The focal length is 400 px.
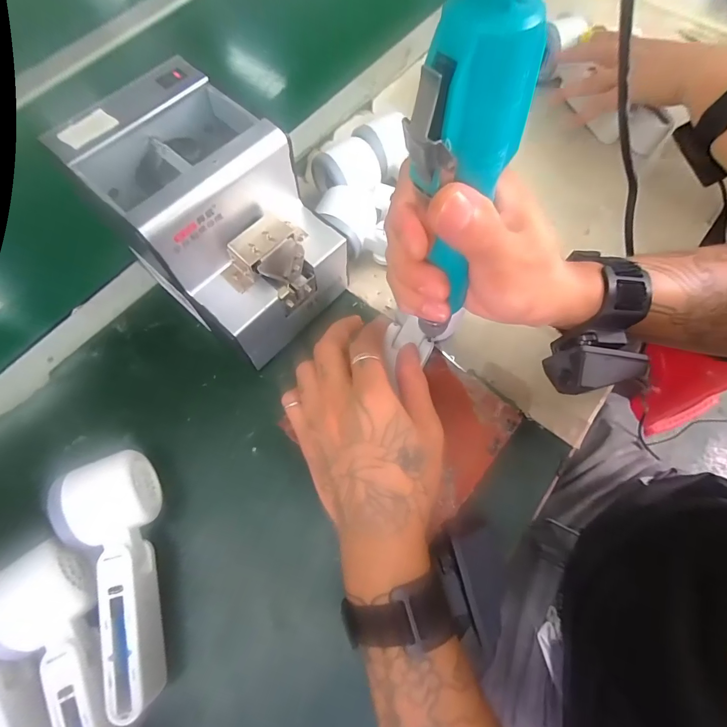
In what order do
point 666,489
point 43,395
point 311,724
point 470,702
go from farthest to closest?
point 666,489 → point 43,395 → point 311,724 → point 470,702

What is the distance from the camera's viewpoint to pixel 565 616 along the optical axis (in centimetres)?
39.2

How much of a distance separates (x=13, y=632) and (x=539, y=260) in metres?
0.386

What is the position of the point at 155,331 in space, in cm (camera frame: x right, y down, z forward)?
(-20.0, -3.0, 38.4)

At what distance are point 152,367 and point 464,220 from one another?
31.7cm

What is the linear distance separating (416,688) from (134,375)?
0.323m

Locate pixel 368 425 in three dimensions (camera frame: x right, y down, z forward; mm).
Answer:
(3, 38, 246)

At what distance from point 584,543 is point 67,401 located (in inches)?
20.25

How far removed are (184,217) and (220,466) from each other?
199 mm

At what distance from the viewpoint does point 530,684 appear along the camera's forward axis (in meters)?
0.396

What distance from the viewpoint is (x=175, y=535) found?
0.322m

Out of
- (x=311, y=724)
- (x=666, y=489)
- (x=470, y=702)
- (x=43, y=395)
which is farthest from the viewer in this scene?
(x=666, y=489)

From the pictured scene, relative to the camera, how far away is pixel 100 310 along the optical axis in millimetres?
388

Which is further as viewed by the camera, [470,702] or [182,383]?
[182,383]

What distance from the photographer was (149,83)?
0.955 feet

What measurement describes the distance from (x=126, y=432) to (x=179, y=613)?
15.1 centimetres

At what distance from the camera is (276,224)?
300 millimetres

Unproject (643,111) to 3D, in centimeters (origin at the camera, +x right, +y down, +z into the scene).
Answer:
(29.9, -26.9, 42.8)

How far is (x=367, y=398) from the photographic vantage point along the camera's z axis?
250mm

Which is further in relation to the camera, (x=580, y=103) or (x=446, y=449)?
(x=580, y=103)

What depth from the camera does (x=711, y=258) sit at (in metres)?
0.273

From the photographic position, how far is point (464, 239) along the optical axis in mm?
177

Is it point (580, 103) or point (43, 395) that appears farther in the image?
point (580, 103)
